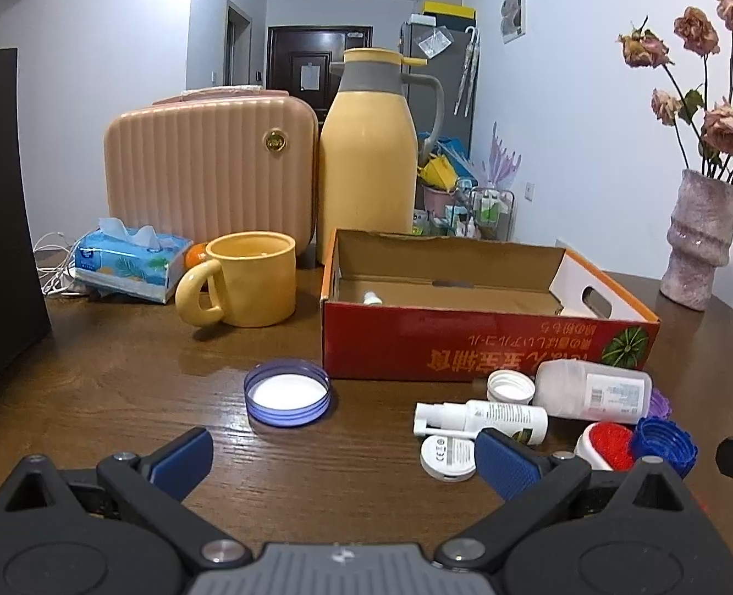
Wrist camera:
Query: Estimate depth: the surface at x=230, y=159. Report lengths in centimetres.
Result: Depth: 49.4 cm.
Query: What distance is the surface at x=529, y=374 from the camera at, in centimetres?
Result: I'd estimate 34.3 cm.
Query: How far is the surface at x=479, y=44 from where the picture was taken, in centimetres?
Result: Around 256.3 cm.
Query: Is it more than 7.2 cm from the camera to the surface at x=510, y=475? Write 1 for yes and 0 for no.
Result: 1
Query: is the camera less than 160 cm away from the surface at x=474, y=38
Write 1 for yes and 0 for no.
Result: 0
